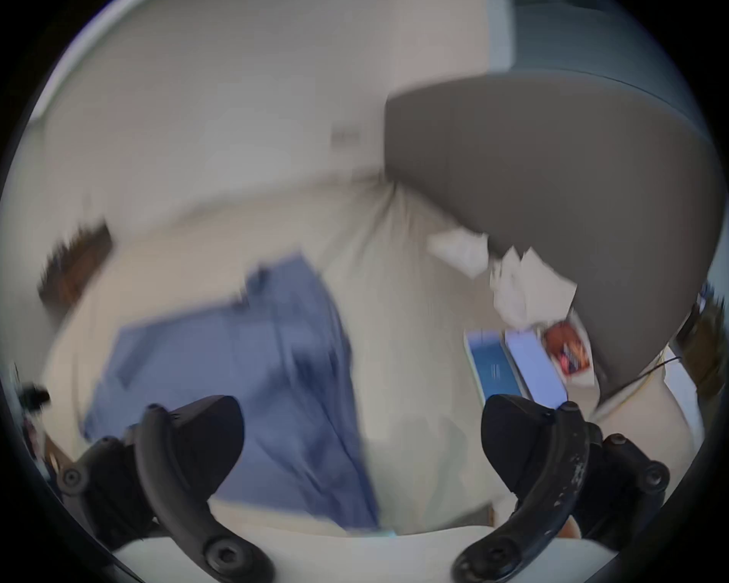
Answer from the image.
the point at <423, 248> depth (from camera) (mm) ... 575
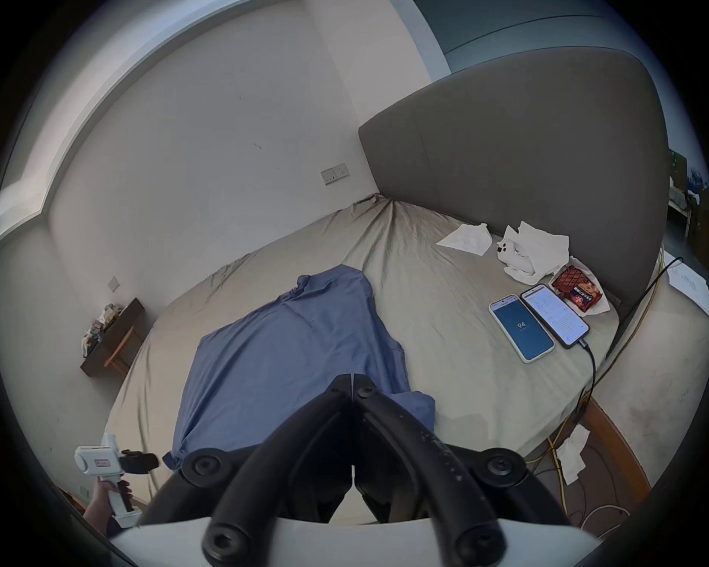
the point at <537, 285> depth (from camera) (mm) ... 358
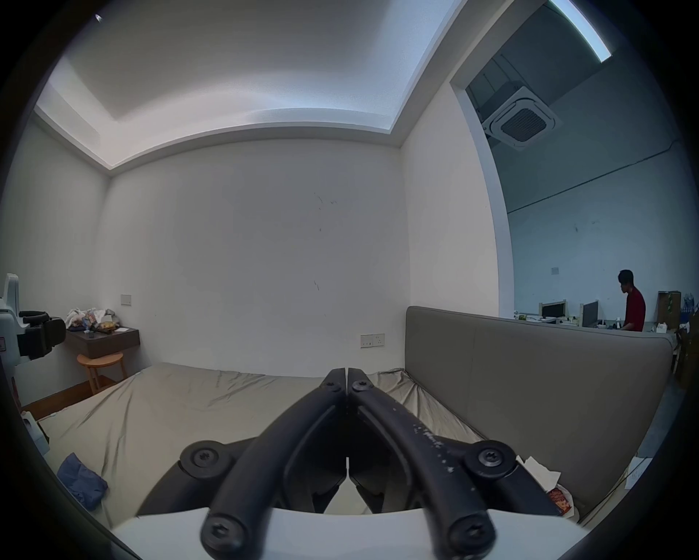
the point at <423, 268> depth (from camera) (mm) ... 1304
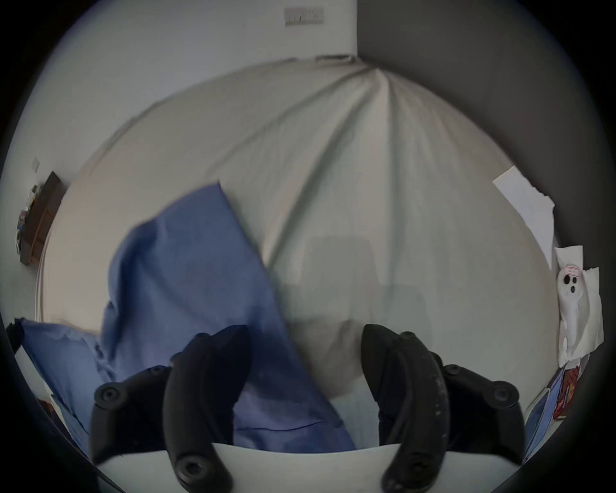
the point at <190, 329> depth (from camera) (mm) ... 158
